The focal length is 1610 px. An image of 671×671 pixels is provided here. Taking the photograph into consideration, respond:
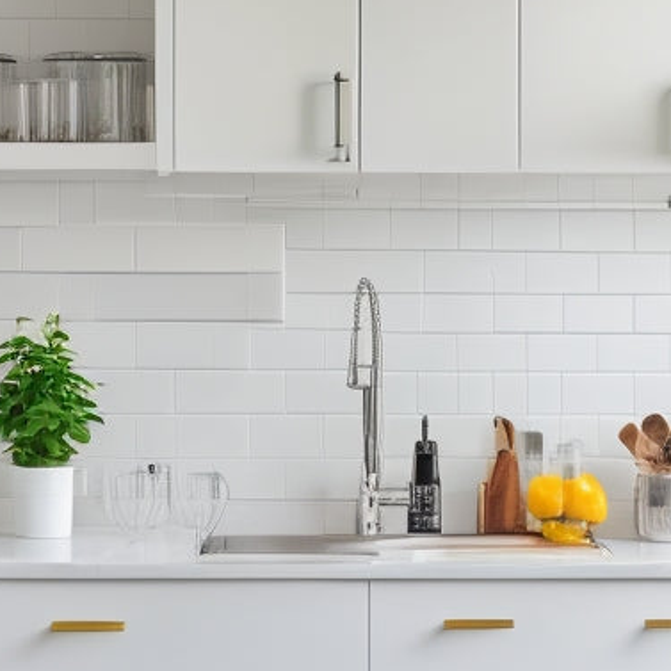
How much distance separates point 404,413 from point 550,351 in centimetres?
34

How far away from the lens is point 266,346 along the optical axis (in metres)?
3.43

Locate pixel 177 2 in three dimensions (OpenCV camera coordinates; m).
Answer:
(-0.30, -0.63, 3.04)

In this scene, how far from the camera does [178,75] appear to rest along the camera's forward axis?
3.04m

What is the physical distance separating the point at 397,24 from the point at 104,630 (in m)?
1.26

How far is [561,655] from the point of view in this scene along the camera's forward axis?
2.94 meters

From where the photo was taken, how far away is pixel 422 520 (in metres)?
3.29

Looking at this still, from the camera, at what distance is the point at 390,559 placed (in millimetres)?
2986

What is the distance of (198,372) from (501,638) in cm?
90

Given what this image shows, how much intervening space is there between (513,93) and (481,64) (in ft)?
0.27

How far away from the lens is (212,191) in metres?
3.39

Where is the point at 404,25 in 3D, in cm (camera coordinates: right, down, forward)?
(13, -59, 304)

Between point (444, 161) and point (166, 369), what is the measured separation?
0.79 metres

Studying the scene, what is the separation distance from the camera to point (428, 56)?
3047 millimetres

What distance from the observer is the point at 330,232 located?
343 cm

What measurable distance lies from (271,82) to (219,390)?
72cm

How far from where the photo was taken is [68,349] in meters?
3.42

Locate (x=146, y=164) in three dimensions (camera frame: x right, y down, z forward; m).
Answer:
(-0.36, -0.33, 3.08)
